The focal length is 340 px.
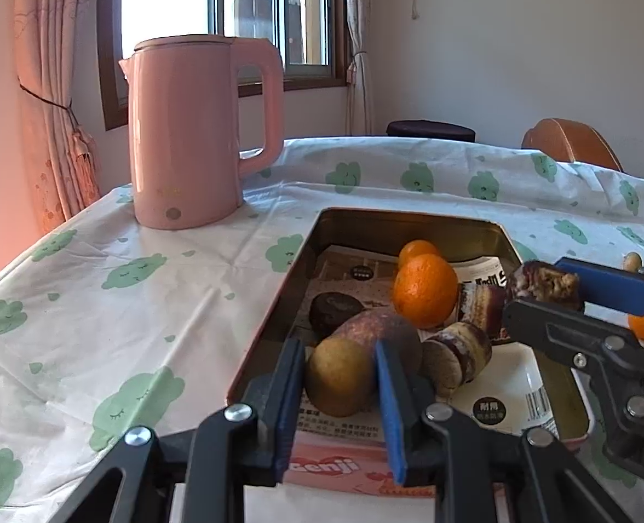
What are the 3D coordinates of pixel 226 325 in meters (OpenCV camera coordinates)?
(-0.064, 0.043, 0.217)

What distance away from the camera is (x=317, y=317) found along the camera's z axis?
0.628 feet

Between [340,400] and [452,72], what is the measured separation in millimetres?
2610

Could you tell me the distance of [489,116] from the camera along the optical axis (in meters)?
2.097

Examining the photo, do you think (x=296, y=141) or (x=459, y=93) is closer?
(x=296, y=141)

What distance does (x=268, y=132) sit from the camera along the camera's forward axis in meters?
0.373

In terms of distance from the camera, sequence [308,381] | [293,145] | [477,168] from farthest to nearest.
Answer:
[293,145], [477,168], [308,381]

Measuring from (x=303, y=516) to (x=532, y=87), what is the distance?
2688 millimetres

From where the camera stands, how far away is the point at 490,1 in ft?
5.392

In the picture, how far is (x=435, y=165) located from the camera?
0.416m

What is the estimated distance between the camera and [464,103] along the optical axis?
2.135 meters

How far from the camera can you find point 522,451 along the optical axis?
0.059 m

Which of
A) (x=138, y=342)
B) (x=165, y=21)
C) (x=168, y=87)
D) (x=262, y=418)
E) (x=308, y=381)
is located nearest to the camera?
(x=262, y=418)

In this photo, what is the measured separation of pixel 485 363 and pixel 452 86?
8.324 feet

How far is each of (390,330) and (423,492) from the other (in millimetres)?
74

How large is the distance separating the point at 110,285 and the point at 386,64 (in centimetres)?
257.7

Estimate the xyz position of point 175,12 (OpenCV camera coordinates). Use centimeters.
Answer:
(-59.9, -99.0, 96.6)

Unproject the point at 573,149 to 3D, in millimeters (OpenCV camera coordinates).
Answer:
(1048, -480, 1058)

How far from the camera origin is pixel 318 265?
0.888 feet

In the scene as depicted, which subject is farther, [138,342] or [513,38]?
[513,38]

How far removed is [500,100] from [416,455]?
2630 millimetres

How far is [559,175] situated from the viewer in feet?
1.290
